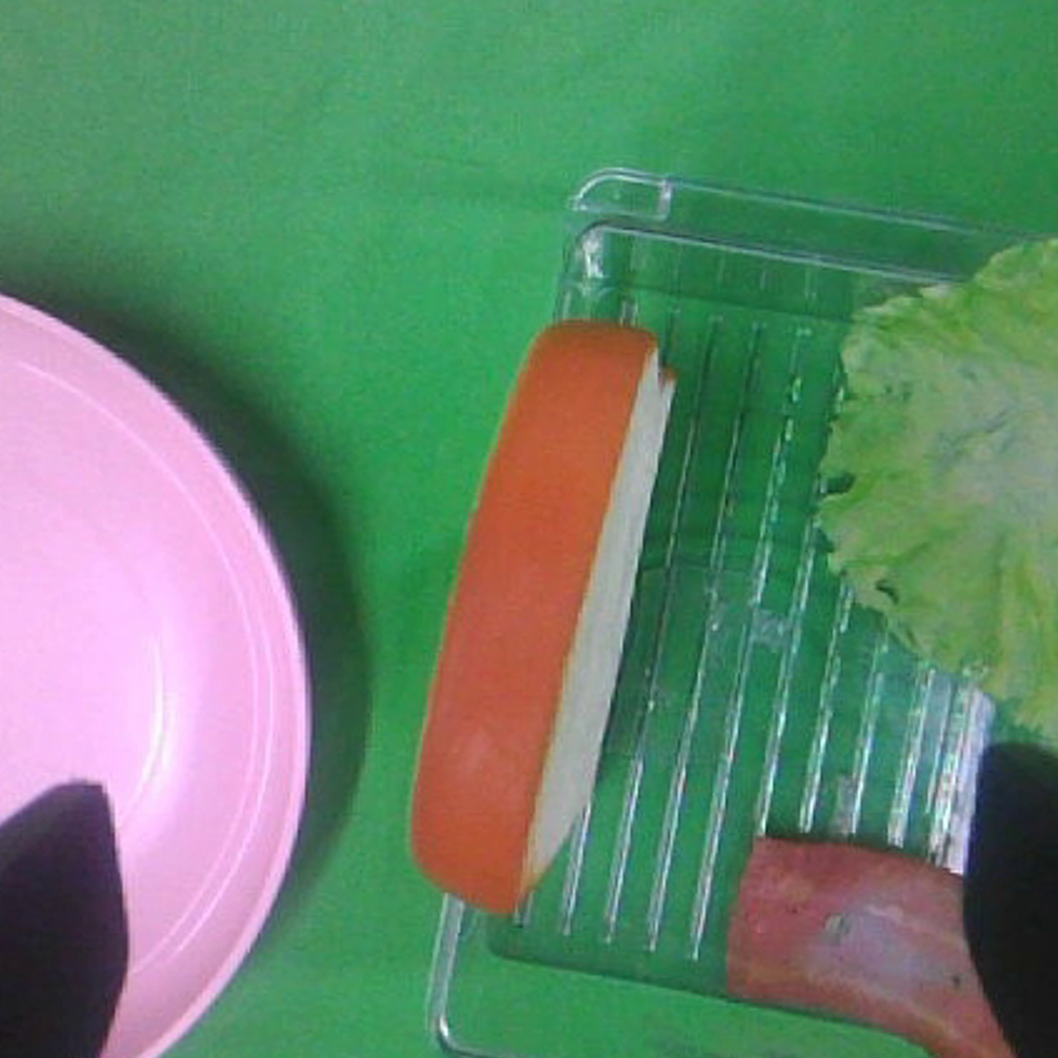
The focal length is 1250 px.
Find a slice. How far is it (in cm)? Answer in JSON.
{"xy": [518, 704], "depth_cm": 18.8}
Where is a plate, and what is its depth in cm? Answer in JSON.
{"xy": [3, 584], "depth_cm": 31.9}
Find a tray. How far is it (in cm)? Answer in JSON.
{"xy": [769, 711], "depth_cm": 31.7}
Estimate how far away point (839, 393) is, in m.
0.315
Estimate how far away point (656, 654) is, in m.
0.318
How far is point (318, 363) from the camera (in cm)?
31.9
